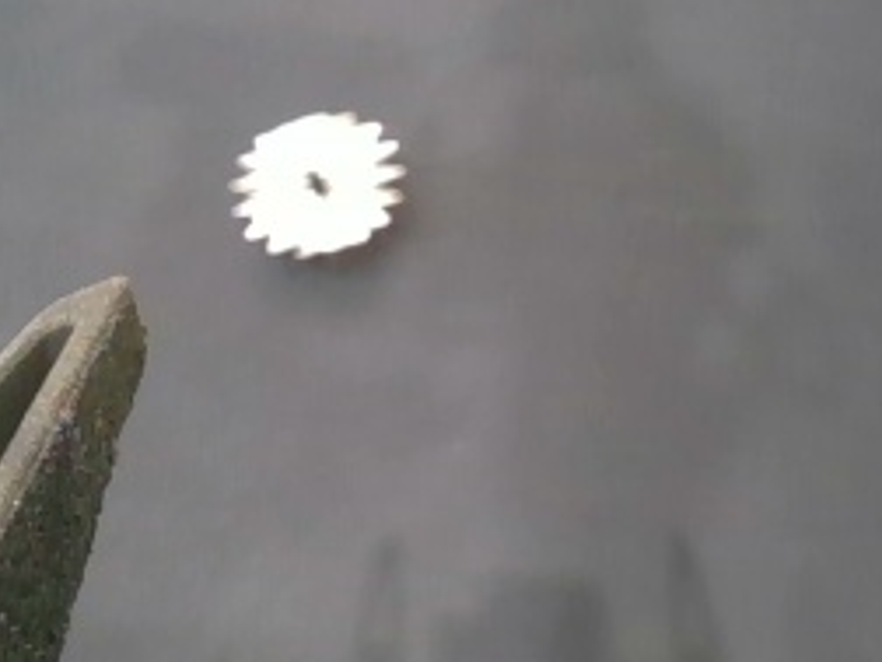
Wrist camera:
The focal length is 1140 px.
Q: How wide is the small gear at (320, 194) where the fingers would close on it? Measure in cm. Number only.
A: 5.8
